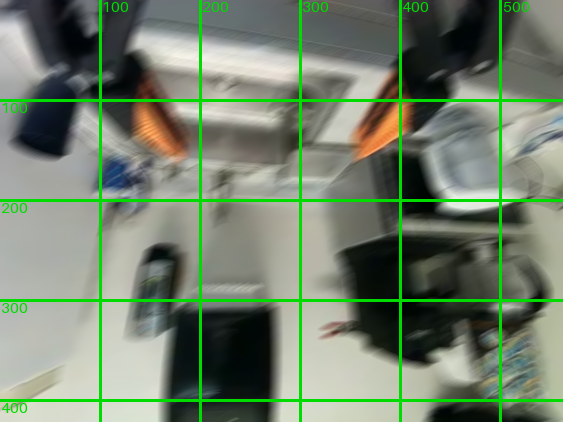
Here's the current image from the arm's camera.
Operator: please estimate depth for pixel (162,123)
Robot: The camera is 13.6 centimetres from pixel (162,123).
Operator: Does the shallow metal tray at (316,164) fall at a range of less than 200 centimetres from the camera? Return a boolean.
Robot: True
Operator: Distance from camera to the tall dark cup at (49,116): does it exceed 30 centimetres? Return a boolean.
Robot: True
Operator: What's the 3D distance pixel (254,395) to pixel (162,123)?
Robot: About 69.2 centimetres apart.
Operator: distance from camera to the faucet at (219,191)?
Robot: I'd say 62.1 centimetres.
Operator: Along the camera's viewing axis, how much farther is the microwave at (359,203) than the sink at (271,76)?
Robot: Looks like 27.3 centimetres.
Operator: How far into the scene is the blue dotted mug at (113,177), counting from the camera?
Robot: Roughly 70.1 centimetres.
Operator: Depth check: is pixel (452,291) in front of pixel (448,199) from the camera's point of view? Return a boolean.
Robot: False
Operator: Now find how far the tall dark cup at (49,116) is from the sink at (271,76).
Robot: My estimate is 46.9 centimetres.
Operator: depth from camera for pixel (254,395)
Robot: Roughly 57.0 centimetres.
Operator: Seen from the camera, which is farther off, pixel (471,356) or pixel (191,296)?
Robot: My answer is pixel (471,356).
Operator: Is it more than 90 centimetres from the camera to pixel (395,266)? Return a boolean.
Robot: False
